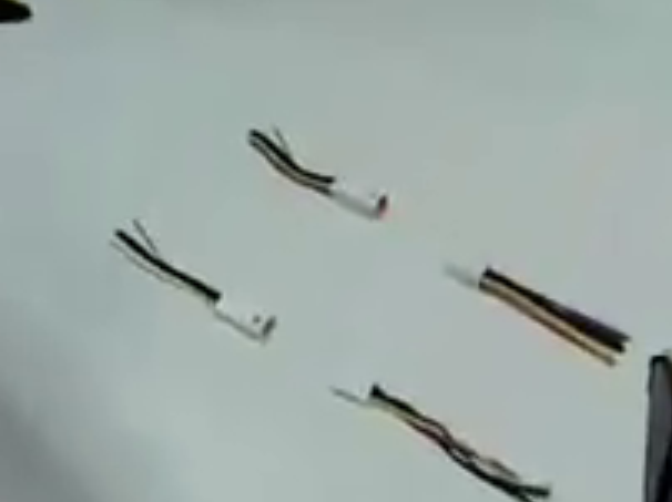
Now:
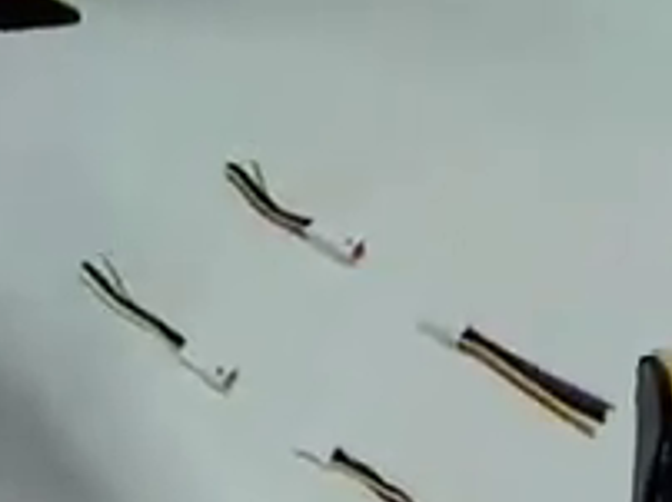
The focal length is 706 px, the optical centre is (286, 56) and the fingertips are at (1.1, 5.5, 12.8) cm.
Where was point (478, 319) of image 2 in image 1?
[497, 262]
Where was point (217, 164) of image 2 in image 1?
[240, 133]
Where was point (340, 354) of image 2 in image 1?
[370, 300]
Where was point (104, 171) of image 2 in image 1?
[127, 145]
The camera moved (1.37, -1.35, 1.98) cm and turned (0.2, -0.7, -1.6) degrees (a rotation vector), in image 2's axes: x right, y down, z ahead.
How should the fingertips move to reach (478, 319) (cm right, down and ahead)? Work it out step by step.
In image 1: (497, 262)
Lens distortion: too large to triangulate
Estimated depth ≈ 26.1 cm
Right of the camera ≈ 7.7 cm
Down from the camera ≈ 10.5 cm
From the fingertips = (right, down, depth) - fingertips = (7.7, 10.5, 26.1) - (1.1, 5.5, 12.8) = (6.6, 5.0, 13.3) cm
Between the fingers? no
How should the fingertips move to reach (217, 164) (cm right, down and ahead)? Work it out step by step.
In image 1: (240, 133)
Lens distortion: small
With the camera's turn undone = (240, 133) rotated by (-0.2, 0.7, 1.6) degrees = (246, 134)
Disparity in y = 134 - 164 = -30 px
Pixels from centre = 134 - 56 = 78 px
Depth = (focal length * move down - pixels from centre * move ahead) / disparity = (706 * (-1.35) - 78 * 1.98) / (-30) = (-953.1 - 154.44) / (-30) = -1107.54 / (-30) = 36.9 cm
Right of the camera = (x - centre x) * depth / focal length = (217 - 286) * 36.9 / 706 = -3.6 cm
Down from the camera = (y - centre y) * depth / focal length = (164 - 56) * 36.9 / 706 = 5.6 cm
From the fingertips = (right, down, depth) - fingertips = (-3.6, 5.6, 36.9) - (1.1, 5.5, 12.8) = (-4.7, 0.1, 24.1) cm
Between the fingers? no
